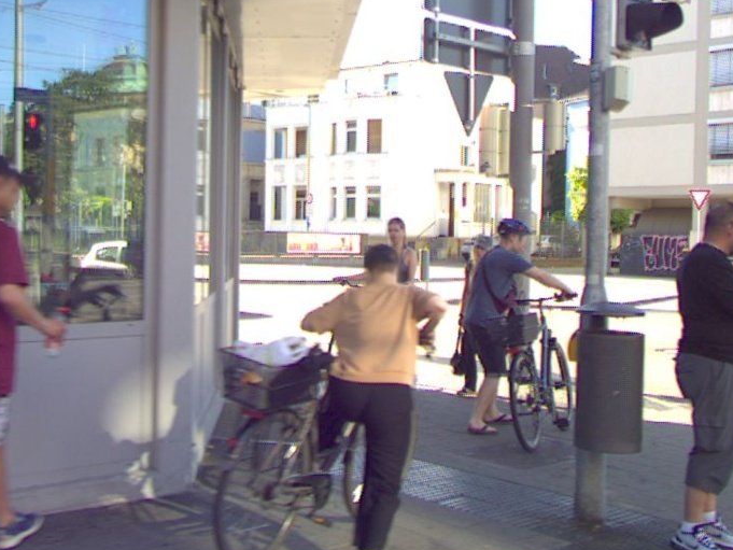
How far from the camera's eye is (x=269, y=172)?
67202mm

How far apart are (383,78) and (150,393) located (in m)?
59.5

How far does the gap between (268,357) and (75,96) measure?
63981 millimetres

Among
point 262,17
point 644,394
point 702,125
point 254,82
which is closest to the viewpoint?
point 644,394

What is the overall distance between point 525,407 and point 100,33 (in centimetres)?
433

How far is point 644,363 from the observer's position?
573cm

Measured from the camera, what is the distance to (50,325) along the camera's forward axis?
14.5 ft

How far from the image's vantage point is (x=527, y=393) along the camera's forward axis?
8238mm

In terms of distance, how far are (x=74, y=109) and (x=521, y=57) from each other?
55958 mm

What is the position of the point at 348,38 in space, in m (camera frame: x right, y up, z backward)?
(-0.21, 2.27, -10.73)

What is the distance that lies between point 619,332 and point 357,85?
57609 millimetres

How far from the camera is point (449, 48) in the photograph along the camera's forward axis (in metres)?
12.7

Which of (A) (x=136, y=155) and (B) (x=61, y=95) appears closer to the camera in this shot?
(A) (x=136, y=155)

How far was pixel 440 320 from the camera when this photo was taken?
5110 millimetres

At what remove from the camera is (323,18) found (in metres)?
8.80

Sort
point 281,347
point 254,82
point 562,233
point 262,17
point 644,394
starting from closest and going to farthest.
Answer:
point 281,347, point 644,394, point 262,17, point 254,82, point 562,233

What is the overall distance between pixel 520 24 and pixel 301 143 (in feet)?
183

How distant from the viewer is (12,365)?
172 inches

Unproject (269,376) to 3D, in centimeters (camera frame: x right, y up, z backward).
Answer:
(-41, -40, -446)

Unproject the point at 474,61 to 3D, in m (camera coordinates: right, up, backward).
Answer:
(1.22, 2.42, -12.92)

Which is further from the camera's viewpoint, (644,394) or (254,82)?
(254,82)

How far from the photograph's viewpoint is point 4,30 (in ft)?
37.2

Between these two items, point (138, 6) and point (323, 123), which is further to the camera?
point (323, 123)
